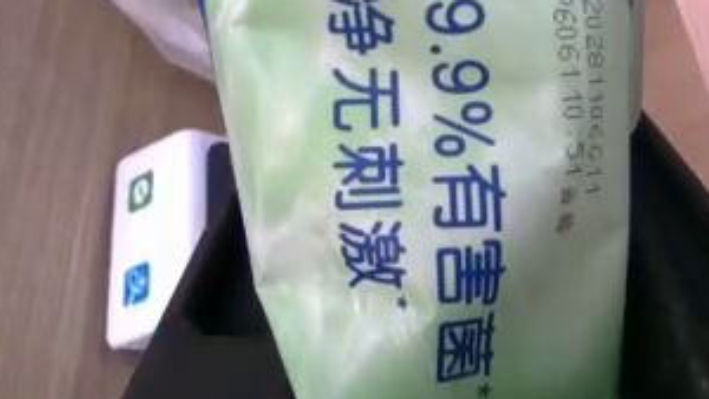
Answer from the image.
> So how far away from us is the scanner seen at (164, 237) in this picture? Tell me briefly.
Somewhere near 342 mm.
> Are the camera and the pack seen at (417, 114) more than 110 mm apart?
no
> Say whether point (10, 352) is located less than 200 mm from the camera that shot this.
no
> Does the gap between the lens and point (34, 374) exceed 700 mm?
no
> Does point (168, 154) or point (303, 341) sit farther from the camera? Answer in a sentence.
Point (168, 154) is more distant.
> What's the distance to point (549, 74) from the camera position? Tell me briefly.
Maybe 73 mm.
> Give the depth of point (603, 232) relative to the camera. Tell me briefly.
79 mm, roughly.
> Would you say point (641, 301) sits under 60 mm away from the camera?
no
